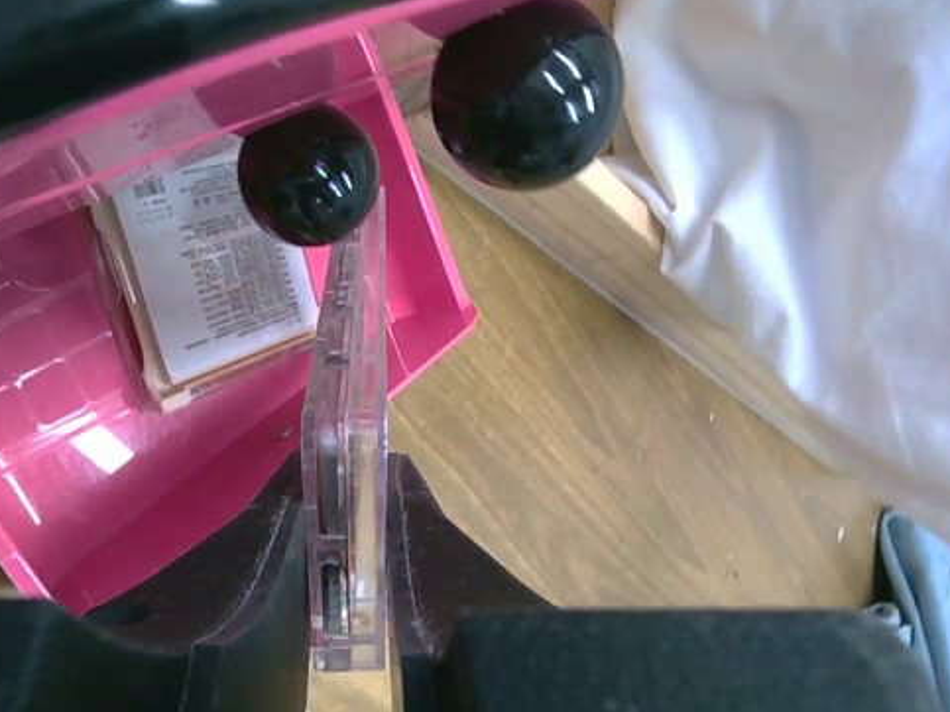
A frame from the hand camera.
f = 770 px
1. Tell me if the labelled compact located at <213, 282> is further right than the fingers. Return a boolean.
False
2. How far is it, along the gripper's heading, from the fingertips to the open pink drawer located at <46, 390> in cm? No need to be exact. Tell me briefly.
Something like 5 centimetres.
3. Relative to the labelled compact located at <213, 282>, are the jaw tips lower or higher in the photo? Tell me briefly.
In the photo, the jaw tips appear lower than the labelled compact located at <213, 282>.
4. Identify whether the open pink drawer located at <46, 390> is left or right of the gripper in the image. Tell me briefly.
left
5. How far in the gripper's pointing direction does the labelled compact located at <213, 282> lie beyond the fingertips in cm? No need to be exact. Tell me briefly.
Around 9 centimetres to go.
